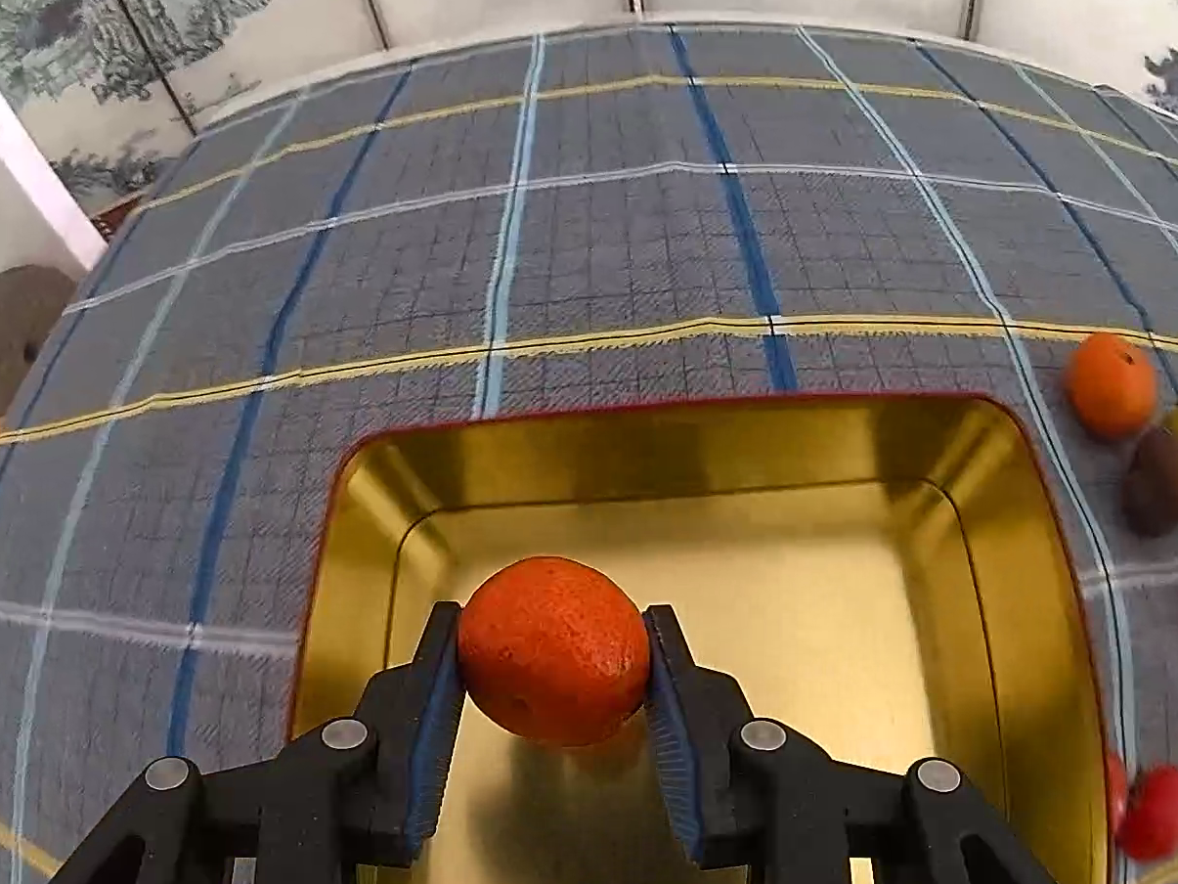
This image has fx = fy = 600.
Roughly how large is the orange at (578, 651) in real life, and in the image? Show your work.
Actual size ≈ 3.5 cm
Edge pixels: (458, 651), (648, 651)
Size in the image = 648 − 458 = 190 px
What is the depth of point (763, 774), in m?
0.070
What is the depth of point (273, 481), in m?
0.205
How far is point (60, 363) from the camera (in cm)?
28.8
